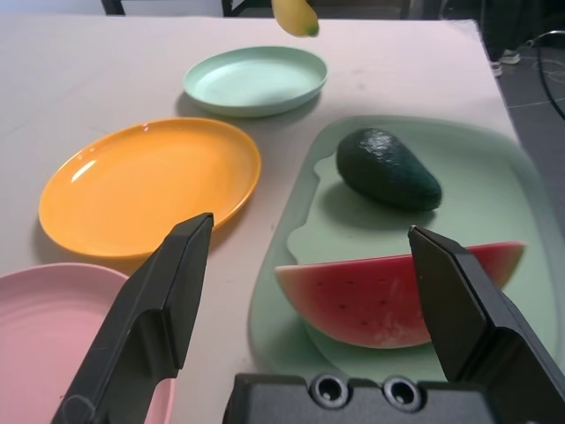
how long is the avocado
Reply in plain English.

3.0 inches end to end.

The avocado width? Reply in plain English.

I'd say 1.7 inches.

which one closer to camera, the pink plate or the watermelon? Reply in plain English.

The watermelon, it seems.

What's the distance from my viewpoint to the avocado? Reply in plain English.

I'd estimate 9.5 inches.

